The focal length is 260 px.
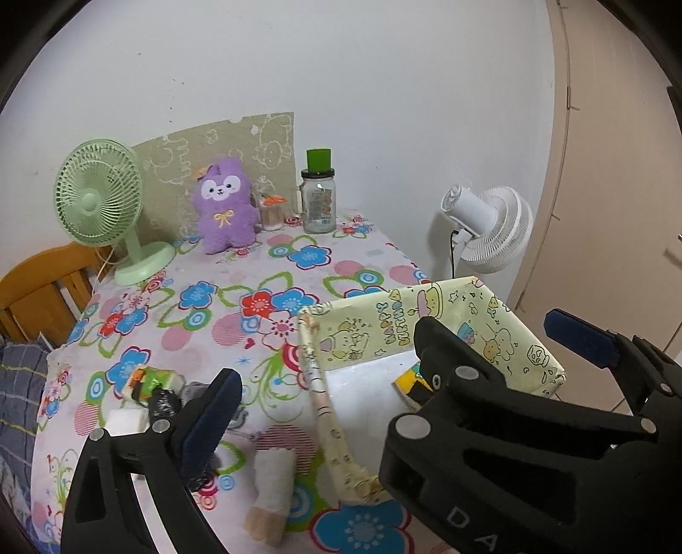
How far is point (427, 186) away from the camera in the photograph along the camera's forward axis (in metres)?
0.74

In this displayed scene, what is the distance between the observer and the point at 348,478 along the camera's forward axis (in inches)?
4.45

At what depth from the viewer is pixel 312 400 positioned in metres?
0.16

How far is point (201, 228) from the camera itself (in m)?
0.49

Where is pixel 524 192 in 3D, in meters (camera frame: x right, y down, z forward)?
(0.778, -0.451, 0.865)

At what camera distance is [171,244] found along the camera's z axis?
1.849 feet

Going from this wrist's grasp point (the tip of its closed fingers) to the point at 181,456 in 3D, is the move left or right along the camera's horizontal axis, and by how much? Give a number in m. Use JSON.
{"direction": "left", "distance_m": 0.050}

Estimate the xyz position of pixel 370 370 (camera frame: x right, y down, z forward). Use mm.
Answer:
(29, 78, 274)

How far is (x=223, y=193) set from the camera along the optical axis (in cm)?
48.3

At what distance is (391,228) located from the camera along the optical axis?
78.9cm

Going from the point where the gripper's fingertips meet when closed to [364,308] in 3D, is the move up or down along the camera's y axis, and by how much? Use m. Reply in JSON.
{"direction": "up", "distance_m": 0.025}

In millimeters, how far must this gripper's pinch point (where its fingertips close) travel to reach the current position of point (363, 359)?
143

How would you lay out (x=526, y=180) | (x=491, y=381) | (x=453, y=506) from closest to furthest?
(x=453, y=506) < (x=491, y=381) < (x=526, y=180)

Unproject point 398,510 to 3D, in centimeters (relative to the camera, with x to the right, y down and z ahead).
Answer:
(4.6, 17.8, 16.2)

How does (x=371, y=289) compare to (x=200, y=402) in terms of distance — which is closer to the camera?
(x=200, y=402)

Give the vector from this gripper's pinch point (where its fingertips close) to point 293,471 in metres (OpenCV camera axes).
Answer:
(-0.042, 0.111, 0.053)

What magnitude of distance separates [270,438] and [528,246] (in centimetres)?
127.7

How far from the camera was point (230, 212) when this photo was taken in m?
0.49

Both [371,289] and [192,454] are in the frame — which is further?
[371,289]

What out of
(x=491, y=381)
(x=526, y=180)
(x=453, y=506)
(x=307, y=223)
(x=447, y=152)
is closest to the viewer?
(x=453, y=506)

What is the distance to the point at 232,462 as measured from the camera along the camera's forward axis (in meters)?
0.20

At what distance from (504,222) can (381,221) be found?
368 millimetres

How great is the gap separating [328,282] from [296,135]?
40.2 centimetres

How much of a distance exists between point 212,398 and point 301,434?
0.17 meters

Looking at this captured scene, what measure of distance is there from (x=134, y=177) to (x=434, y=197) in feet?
2.66

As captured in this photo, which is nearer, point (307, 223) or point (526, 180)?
point (307, 223)

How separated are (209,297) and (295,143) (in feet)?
1.40
